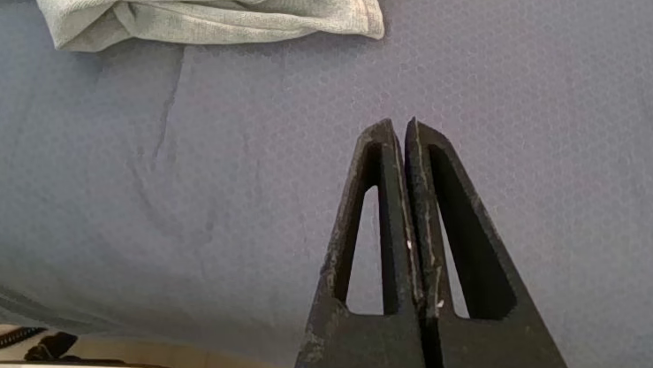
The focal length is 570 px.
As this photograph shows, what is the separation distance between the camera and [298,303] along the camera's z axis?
338 mm

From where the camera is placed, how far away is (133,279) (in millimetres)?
365

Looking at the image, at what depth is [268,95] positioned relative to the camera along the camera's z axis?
35.7 cm

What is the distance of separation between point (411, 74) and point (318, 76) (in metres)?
0.06

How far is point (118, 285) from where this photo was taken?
0.38 m

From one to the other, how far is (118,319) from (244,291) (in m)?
0.13

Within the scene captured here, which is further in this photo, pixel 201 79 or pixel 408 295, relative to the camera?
pixel 201 79

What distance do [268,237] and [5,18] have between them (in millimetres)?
266

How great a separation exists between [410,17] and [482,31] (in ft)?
0.15

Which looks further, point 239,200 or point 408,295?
point 239,200

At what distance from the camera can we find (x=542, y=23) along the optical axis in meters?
0.34

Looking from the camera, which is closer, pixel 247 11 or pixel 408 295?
pixel 408 295

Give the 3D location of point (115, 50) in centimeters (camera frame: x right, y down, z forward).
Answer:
(-14.5, -9.2, 39.1)

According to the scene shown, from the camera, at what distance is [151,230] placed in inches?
13.97

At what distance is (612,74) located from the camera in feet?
1.05

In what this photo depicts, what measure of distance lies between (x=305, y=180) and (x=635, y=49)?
0.21 m

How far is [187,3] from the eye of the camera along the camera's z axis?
361 millimetres

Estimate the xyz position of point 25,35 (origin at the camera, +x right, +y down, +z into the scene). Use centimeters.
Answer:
(-21.6, -10.7, 41.0)

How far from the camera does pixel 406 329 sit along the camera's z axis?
82 mm

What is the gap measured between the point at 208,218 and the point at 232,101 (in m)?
0.07

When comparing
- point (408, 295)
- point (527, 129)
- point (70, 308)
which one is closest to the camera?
point (408, 295)

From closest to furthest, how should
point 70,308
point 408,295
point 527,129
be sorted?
1. point 408,295
2. point 527,129
3. point 70,308

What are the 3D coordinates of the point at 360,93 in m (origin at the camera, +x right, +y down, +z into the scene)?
(0.021, -0.056, 0.345)
